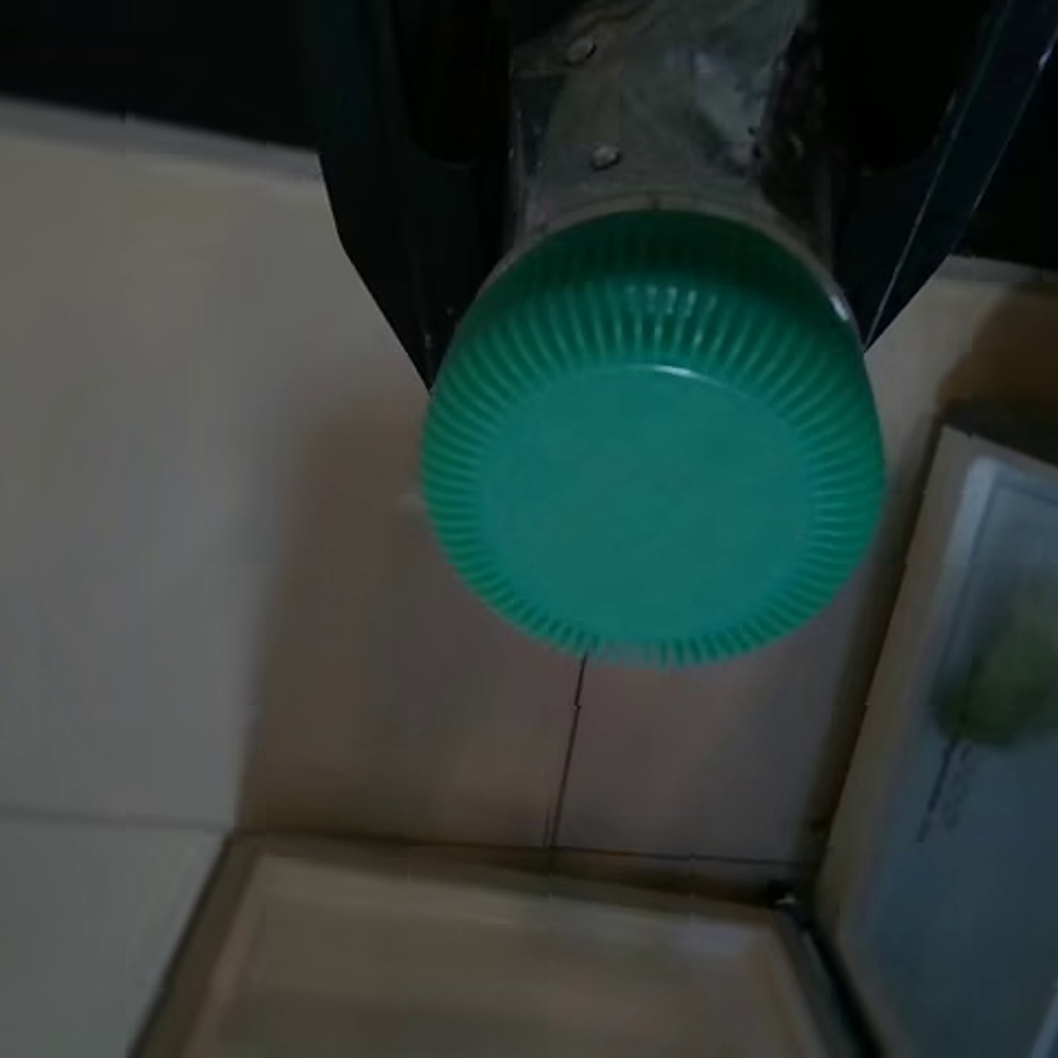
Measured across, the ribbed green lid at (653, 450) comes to 1.3 inches.
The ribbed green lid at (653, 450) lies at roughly 2.5 inches from the camera.
